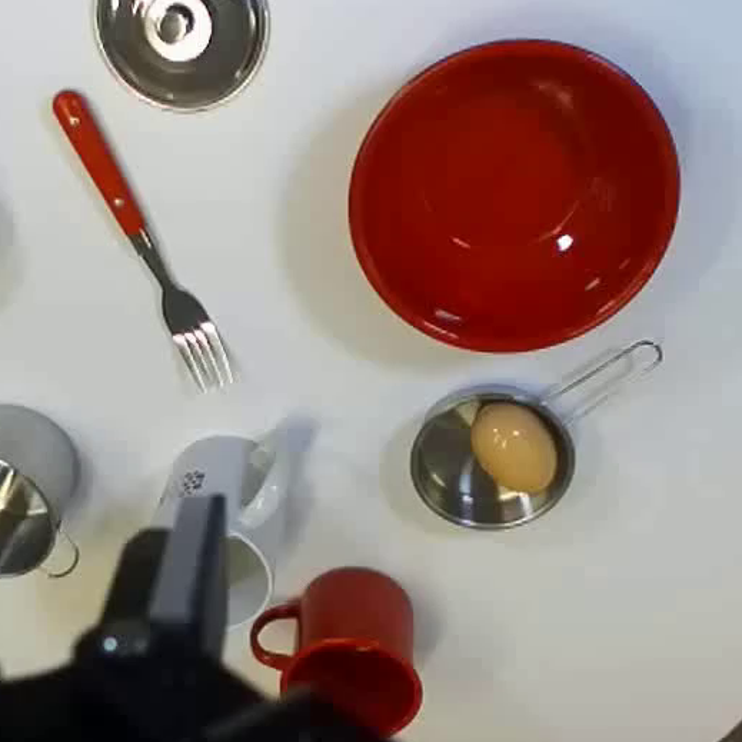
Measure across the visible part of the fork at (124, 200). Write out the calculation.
Physical size ≈ 19.4 cm
Edge pixels: (67, 90), (221, 387)
Size in the image = √((221 − 67)² + (387 − 90)²) = 335 px
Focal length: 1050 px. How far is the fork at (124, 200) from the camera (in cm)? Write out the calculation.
Distance = focal length × physical size / size in the image = 1050 × 19.4 / 335 = 60.8 cm
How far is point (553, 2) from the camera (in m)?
0.522
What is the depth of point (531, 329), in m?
0.552
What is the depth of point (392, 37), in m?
0.541
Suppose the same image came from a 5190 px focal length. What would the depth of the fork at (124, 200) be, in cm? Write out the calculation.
Distance = focal length × physical size / size in the image = 5190 × 19.4 / 335 = 300.6 cm
